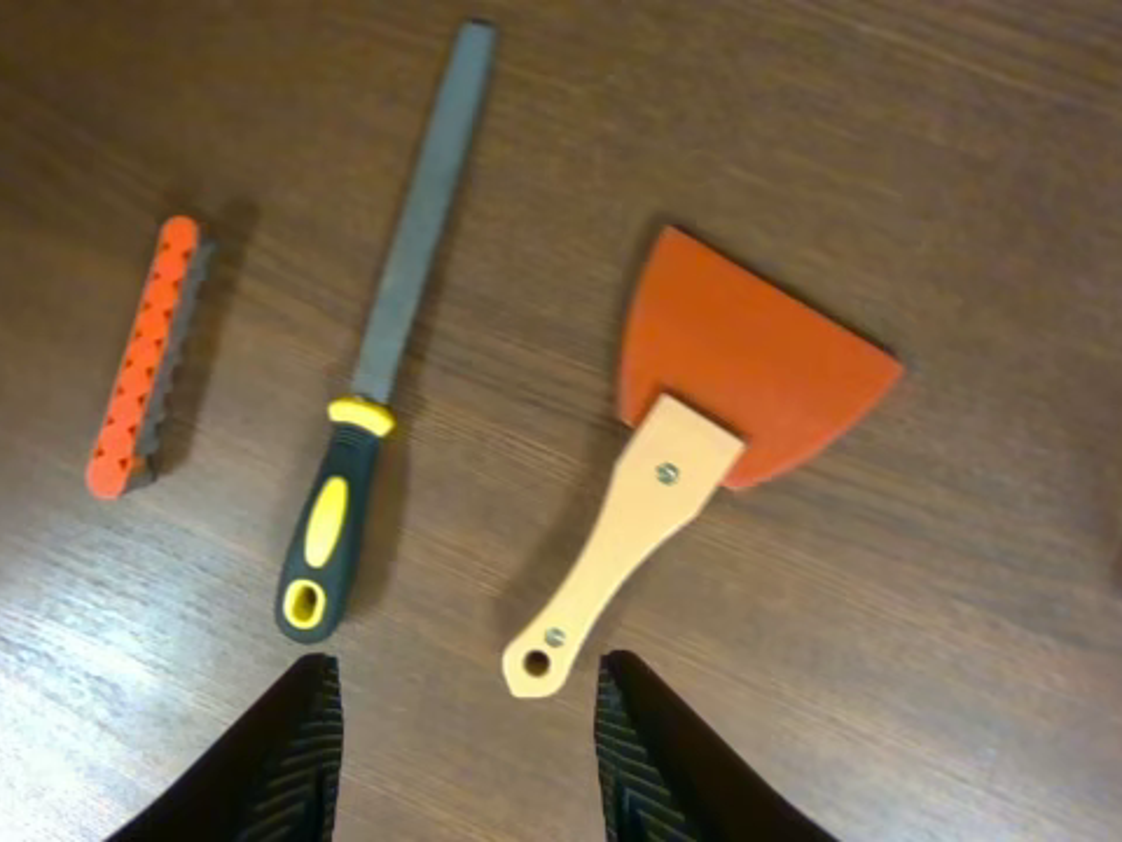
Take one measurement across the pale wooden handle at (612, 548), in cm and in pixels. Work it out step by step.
True span ~ 12.8 cm
Edges: (512, 691), (705, 417)
Span in the image = sqrt((705 - 512)**2 + (691 - 417)**2) = 335 px
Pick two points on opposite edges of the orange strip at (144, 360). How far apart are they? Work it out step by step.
True span ~ 12.0 cm
Edges: (110, 500), (180, 219)
Span in the image = sqrt((180 - 110)**2 + (500 - 219)**2) = 290 px
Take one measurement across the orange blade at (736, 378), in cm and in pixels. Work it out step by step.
True span ~ 8.5 cm
Edges: (629, 315), (834, 436)
Span in the image = sqrt((834 - 629)**2 + (436 - 315)**2) = 238 px
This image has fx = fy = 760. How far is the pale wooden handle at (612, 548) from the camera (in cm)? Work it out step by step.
Depth = focal length * true span / span in the image = 760 * 12.8 / 335 = 29.0 cm
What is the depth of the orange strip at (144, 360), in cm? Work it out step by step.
Depth = focal length * true span / span in the image = 760 * 12.0 / 290 = 31.4 cm
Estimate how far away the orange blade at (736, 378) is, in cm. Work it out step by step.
Depth = focal length * true span / span in the image = 760 * 8.5 / 238 = 27.1 cm
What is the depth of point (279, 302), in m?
0.322
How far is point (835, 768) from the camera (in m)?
0.286
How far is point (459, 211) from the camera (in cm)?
30.4
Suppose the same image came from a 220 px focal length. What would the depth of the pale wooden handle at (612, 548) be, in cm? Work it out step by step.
Depth = focal length * true span / span in the image = 220 * 12.8 / 335 = 8.4 cm
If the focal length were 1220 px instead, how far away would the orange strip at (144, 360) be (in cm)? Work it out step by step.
Depth = focal length * true span / span in the image = 1220 * 12.0 / 290 = 50.5 cm
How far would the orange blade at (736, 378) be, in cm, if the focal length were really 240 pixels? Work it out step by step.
Depth = focal length * true span / span in the image = 240 * 8.5 / 238 = 8.6 cm
